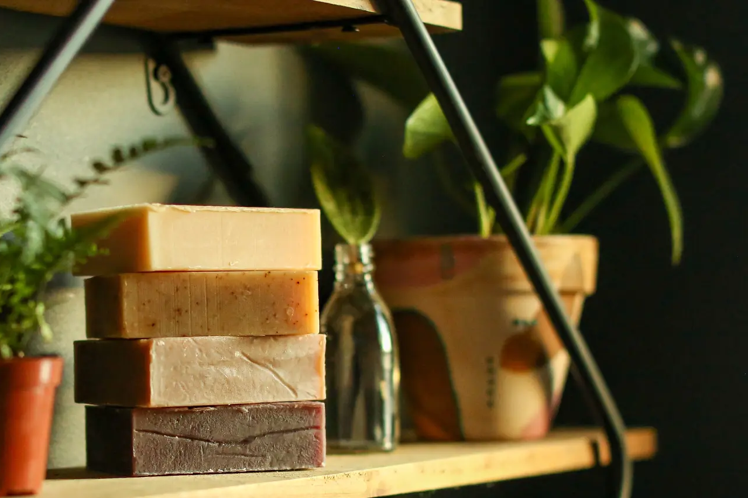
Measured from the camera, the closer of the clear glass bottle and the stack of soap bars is the stack of soap bars.
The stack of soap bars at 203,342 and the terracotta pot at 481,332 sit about 28.5 centimetres from each other.
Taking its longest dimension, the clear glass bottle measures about 12.6 centimetres.
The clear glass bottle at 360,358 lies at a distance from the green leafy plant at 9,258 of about 31.4 centimetres.
